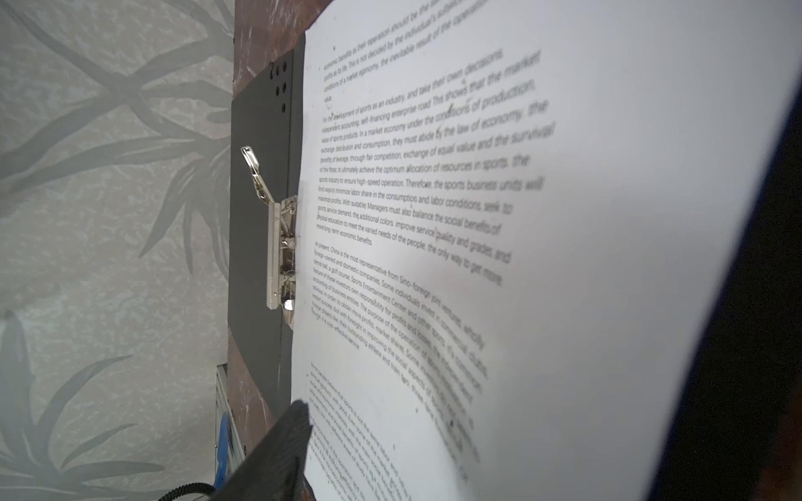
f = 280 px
(1) In the end effector's frame, what displacement reaches the paper near (539, 148)? Answer in m. Number only. Positive means left and down and forward.
Solution: -0.040, -0.077, +0.015
